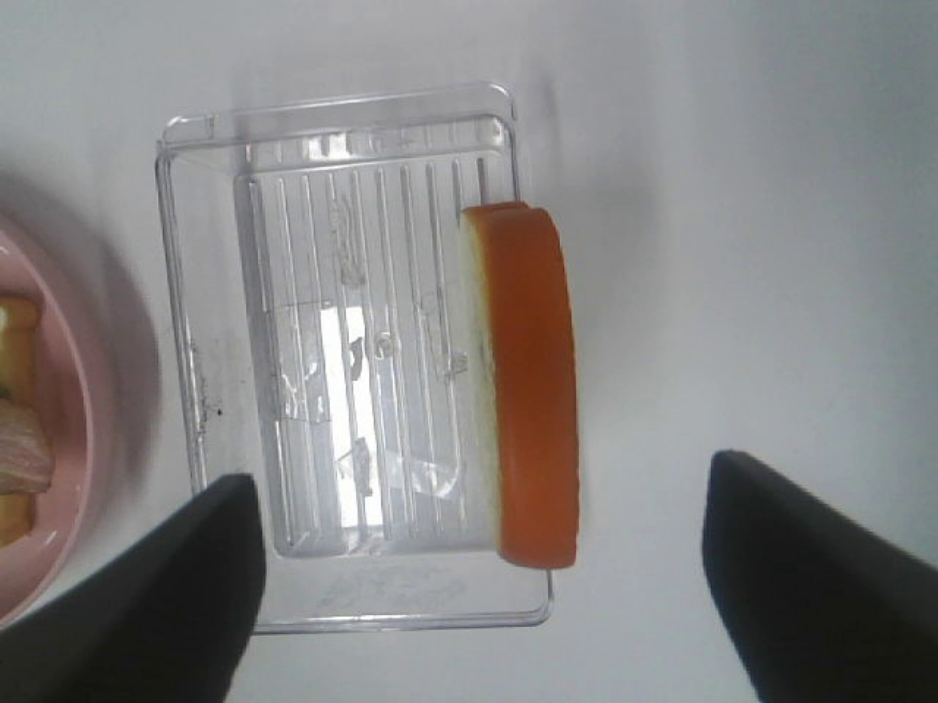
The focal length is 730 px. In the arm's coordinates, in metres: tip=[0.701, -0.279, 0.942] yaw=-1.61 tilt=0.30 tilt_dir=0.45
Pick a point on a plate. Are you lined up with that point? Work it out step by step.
Plate: at (60, 403)
Going straight down, the gripper lands at: (497, 434)
Error right in the picture ≈ -0.203 m
Error up in the picture ≈ -0.025 m (as if seen from straight overhead; perspective puts the point's pixel above the landing spot)
Picture right, in the arm's axes = (cos(yaw), sin(yaw)) = (cos(-1.61), sin(-1.61)) = (-0.039, -0.999)
Picture up, in the arm's axes = (-sin(yaw), cos(yaw)) = (0.999, -0.039)
Move = error right · picture right + error up · picture up = -0.203 · (-0.039, -0.999) + (-0.025) · (0.999, -0.039) = (-0.017, 0.204) m
New position = tip + move = (0.701, -0.279) + (-0.017, 0.204) = (0.684, -0.075) m
Distance to move = √((-0.017)² + 0.204²) = 0.205 m
Lined up (within 0.02 m)? 0.205 ≥ 0.02, so no
